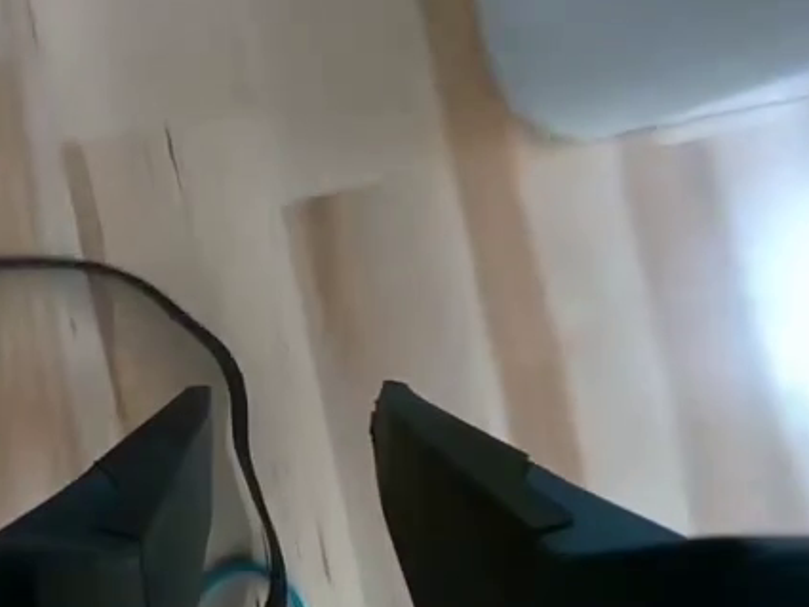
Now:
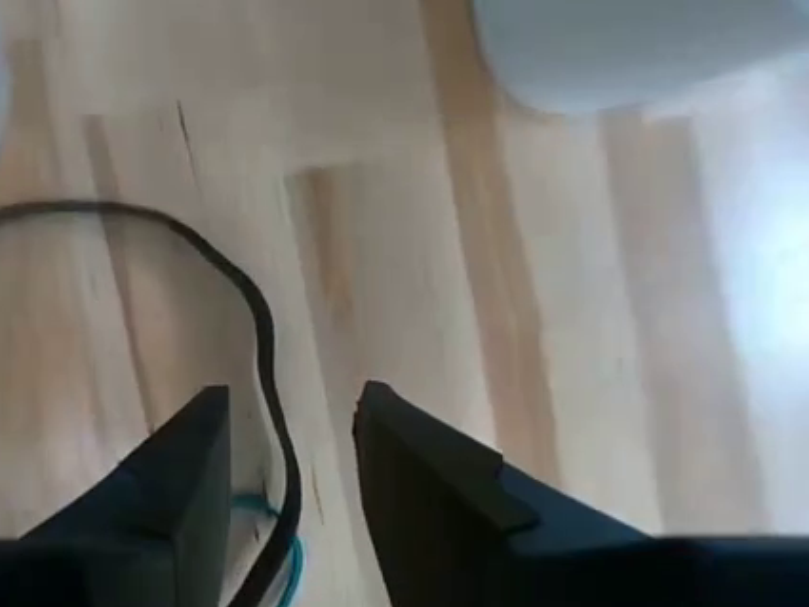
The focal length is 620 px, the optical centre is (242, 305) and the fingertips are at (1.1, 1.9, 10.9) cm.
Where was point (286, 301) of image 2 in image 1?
[284, 338]
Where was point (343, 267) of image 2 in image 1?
[347, 301]
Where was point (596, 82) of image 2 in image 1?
[618, 100]
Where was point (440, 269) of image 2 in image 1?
[452, 301]
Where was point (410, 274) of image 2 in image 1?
[419, 308]
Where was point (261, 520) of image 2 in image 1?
[257, 583]
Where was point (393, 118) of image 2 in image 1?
[397, 143]
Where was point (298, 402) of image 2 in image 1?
[294, 457]
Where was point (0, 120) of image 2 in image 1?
out of view
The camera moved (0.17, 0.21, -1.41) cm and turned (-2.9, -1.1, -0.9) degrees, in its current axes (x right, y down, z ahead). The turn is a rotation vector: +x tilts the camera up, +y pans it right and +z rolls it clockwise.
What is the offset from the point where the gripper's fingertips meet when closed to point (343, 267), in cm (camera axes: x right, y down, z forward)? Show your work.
Match in image 1: (347, 301)
Lens distortion: small
With the camera's turn undone = (347, 301) rotated by (2.9, 1.1, 0.9) degrees = (360, 271)
Parallax in x = 360 − 343 = 17 px
Pixels from centre = 360 − 242 = 118 px
Depth = (focal length × move right − pixels from centre × move ahead) / parallax = (620 × 0.17 − 118 × (-1.41)) / 17 = (105.4 − (-166.38)) / 17 = 271.78 / 17 = 16.0 cm
Right of the camera = (x − centre x) × depth / focal length = (343 − 242) × 16.0 / 620 = 2.6 cm
Down from the camera = (y − centre y) × depth / focal length = (267 − 305) × 16.0 / 620 = -1.0 cm
From the fingertips = (right, down, depth) − fingertips = (2.6, -1.0, 16.0) − (1.1, 1.9, 10.9) = (1.5, -2.9, 5.1) cm
Is that point where the fingertips would close? no
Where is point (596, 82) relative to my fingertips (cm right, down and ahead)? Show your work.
Match in image 1: (618, 100)
Lens distortion: small
With the camera's turn undone = (618, 100) rotated by (2.9, 1.1, 0.9) degrees = (645, 68)
Parallax in x = 645 − 596 = 49 px
Pixels from centre = 645 − 242 = 403 px
Depth = (focal length × move right − pixels from centre × move ahead) / parallax = (620 × 0.17 − 403 × (-1.41)) / 49 = (105.4 − (-568.23)) / 49 = 673.63 / 49 = 13.7 cm
Right of the camera = (x − centre x) × depth / focal length = (596 − 242) × 13.7 / 620 = 7.8 cm
Down from the camera = (y − centre y) × depth / focal length = (82 − 305) × 13.7 / 620 = -4.9 cm
From the fingertips = (right, down, depth) − fingertips = (7.8, -4.9, 13.7) − (1.1, 1.9, 10.9) = (6.7, -6.8, 2.8) cm
Is that point where the fingertips would close? no
